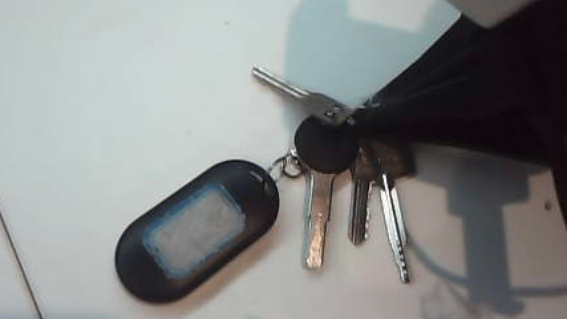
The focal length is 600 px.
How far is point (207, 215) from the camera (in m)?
0.230
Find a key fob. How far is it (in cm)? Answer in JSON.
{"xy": [179, 243], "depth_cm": 22.5}
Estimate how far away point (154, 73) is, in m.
0.272
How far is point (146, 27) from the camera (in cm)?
28.2
